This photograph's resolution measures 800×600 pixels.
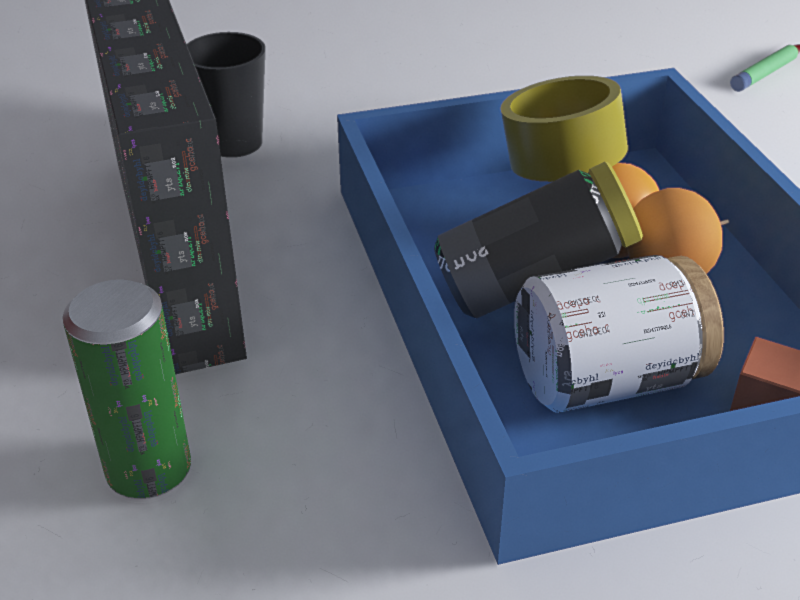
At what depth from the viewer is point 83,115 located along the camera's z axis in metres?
1.00

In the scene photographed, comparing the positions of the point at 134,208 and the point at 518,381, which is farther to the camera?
the point at 518,381

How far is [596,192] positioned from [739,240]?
0.20 m

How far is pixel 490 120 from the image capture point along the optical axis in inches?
34.71

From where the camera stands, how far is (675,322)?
64.7 centimetres

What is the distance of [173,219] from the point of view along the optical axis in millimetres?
648

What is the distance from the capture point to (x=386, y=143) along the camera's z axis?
2.848ft

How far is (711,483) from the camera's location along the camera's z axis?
60.9 centimetres

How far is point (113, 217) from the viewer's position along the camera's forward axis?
872 millimetres

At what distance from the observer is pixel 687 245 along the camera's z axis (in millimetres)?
713

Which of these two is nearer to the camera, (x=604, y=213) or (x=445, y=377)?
(x=445, y=377)

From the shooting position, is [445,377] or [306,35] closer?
[445,377]

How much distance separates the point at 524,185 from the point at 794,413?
369 mm

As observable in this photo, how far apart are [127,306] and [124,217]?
0.32m

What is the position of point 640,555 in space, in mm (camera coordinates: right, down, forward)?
(139, 147, 606)

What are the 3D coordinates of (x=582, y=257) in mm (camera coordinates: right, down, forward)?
(121, -28, 699)

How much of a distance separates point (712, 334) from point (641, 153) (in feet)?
1.06
